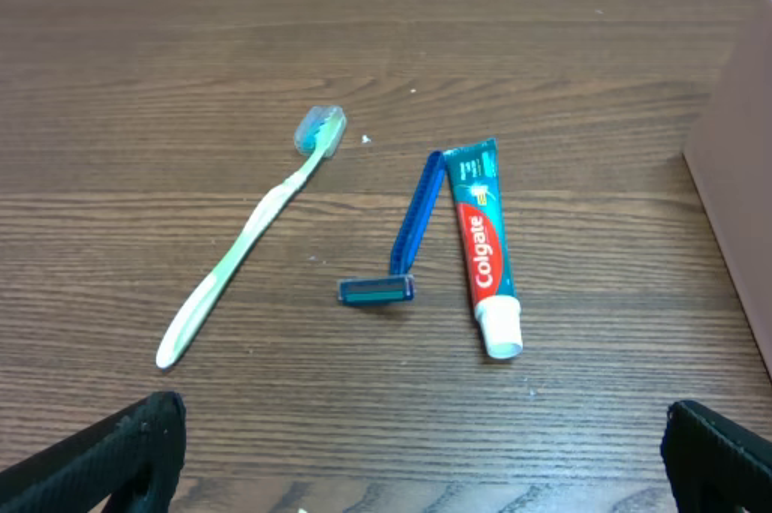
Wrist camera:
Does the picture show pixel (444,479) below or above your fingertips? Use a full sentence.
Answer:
Pixel (444,479) appears below the fingertips in the picture.
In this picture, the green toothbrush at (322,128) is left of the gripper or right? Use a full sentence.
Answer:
From the hand's current position, the green toothbrush is to the left.
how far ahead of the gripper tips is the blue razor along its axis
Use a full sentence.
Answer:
Along where the gripper points, the separation between its tips and the blue razor is 13.5 centimetres.
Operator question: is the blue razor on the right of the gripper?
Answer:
nope
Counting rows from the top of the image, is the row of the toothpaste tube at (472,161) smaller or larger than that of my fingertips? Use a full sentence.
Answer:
The row number is smaller for the toothpaste tube at (472,161).
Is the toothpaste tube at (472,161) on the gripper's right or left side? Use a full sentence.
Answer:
For alignment with the toothpaste tube, the direction of travel is right.
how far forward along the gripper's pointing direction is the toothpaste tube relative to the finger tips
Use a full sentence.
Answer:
The forward distance from the fingertips along the tool axis to the toothpaste tube is 21.6 centimetres.
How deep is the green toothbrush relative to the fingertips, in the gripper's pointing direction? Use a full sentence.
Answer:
The gripper's remaining advance to be level with the green toothbrush is 24.5 centimetres.
